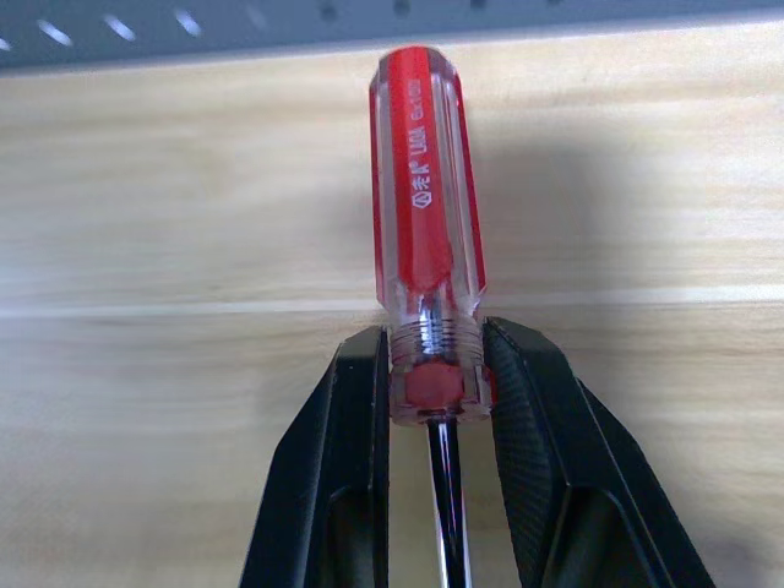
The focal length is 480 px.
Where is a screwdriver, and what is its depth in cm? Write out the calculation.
Position in the image: (425, 219)
Edge pixels: (388, 320), (475, 314)
Size in the image = sqrt((475 - 388)**2 + (320 - 314)**2) = 87 px
Real size ~ 1.7 cm
Distance = focal length * real size / size in the image = 480 * 1.7 / 87 = 9.4 cm
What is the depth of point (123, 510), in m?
0.112
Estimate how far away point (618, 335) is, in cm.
11.3
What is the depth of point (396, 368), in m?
0.091
